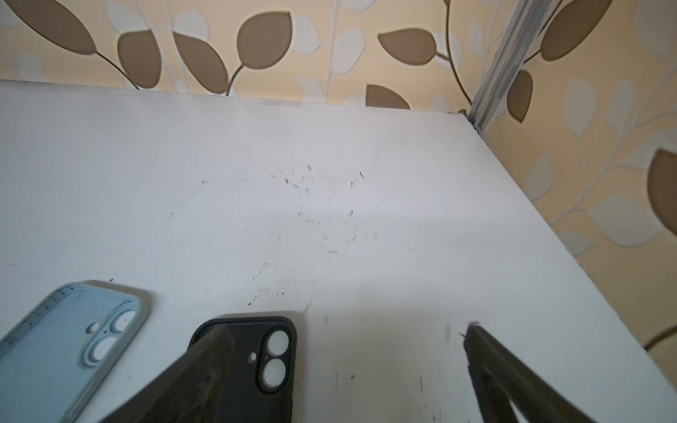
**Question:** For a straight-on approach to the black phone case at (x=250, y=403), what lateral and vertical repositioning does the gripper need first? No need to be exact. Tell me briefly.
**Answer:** 6 centimeters left and 8 centimeters down, then it's aligned.

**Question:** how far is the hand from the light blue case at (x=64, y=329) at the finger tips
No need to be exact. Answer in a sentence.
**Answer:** Distance is 22 centimeters.

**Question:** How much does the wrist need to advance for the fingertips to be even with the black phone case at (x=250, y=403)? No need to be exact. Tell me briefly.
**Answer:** Roughly 2 centimeters.

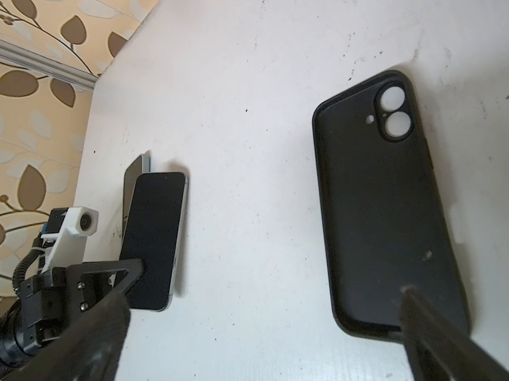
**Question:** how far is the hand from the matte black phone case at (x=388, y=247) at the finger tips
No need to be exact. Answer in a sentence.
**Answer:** Distance is 10 centimeters.

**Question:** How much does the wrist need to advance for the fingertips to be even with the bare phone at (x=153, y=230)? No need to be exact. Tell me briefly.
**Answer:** Roughly 20 centimeters.

